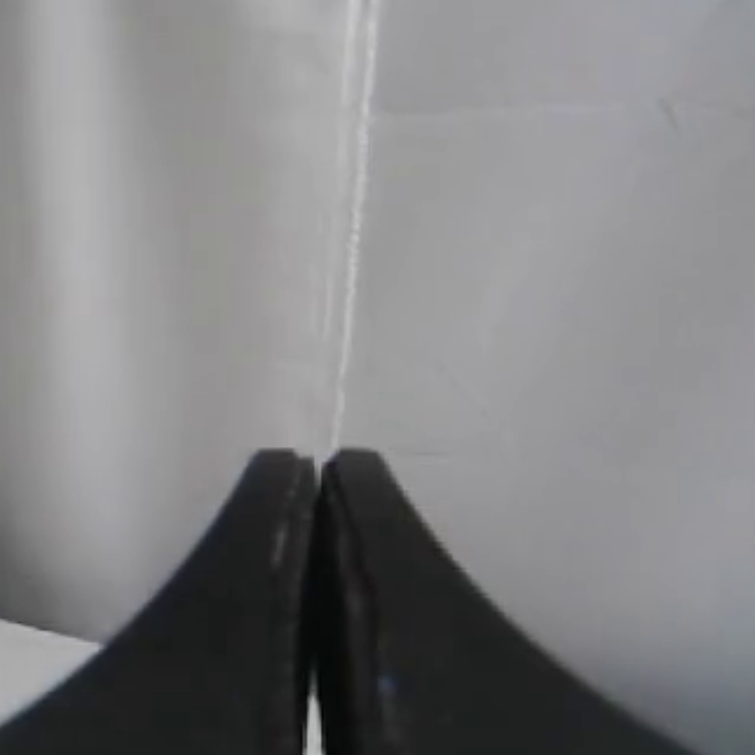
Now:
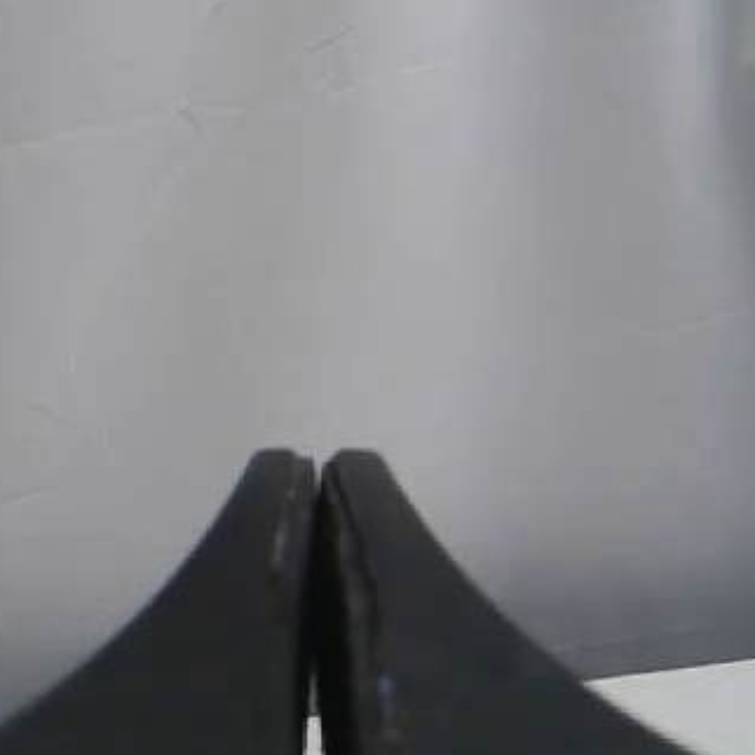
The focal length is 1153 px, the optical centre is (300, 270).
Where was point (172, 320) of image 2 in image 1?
[604, 318]
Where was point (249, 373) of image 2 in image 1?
[677, 394]
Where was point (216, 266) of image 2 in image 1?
[667, 273]
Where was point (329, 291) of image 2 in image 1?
out of view
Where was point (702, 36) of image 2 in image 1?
out of view
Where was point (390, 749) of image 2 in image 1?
on the gripper
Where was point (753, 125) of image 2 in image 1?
out of view
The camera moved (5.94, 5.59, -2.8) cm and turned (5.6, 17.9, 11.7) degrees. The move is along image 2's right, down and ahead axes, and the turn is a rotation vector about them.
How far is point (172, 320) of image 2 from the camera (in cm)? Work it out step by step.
Match in image 1: (604, 318)
Lens distortion: small
Without the rotation = (604, 318) rotated by (-5.6, -17.9, -11.7) degrees = (255, 403)
Parallax in x = 255 - 172 = 83 px
Pixels from centre = 255 - 300 = -45 px
Depth = (focal length * move right - pixels from centre * move ahead) / parallax = (1153 * 5.94 - (-45) * (-2.8)) / 83 = (6848.82 - 126) / 83 = 6722.82 / 83 = 81.0 cm
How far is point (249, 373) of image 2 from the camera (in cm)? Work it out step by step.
Match in image 1: (677, 394)
Lens distortion: small
Without the rotation = (677, 394) rotated by (-5.6, -17.9, -11.7) degrees = (336, 460)
Parallax in x = 336 - 249 = 87 px
Pixels from centre = 336 - 300 = 36 px
Depth = (focal length * move right - pixels from centre * move ahead) / parallax = (1153 * 5.94 - 36 * (-2.8)) / 87 = (6848.82 - (-100.8)) / 87 = 6949.62 / 87 = 79.9 cm
